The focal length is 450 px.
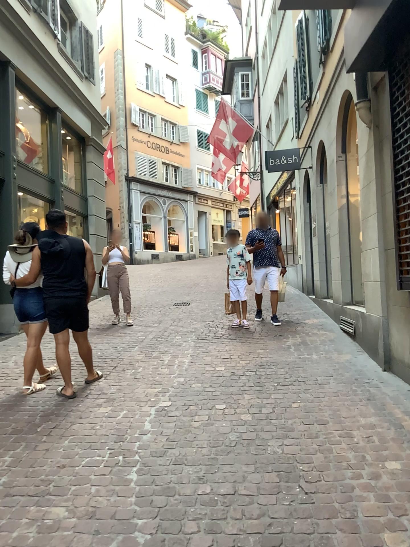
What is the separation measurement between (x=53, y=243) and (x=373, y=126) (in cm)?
310

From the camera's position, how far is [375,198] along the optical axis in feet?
14.0

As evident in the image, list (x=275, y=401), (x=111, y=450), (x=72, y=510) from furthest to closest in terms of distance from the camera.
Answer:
1. (x=275, y=401)
2. (x=111, y=450)
3. (x=72, y=510)

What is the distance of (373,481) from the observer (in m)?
2.36

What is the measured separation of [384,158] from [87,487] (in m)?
3.56

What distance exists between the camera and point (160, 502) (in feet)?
7.45

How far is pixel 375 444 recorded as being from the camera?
8.98 ft

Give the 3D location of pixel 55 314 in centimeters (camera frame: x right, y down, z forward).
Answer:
(-132, 41, 403)

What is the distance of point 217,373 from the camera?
4363 millimetres

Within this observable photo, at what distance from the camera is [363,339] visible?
4758mm

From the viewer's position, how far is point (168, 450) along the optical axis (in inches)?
111

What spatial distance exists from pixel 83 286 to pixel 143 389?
3.47ft

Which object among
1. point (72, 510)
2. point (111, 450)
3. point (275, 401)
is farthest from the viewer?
point (275, 401)

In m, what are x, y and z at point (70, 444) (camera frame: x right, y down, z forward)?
(-0.87, 1.16, 2.98)

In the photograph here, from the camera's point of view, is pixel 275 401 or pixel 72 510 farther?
pixel 275 401

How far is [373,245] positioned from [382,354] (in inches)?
40.6

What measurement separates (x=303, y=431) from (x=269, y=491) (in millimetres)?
736

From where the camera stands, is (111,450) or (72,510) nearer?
(72,510)

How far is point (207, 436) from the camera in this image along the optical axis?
300cm

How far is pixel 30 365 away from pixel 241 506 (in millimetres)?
2715

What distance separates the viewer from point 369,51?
147 inches

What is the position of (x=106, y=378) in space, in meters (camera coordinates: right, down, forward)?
(-0.94, 1.07, 4.38)
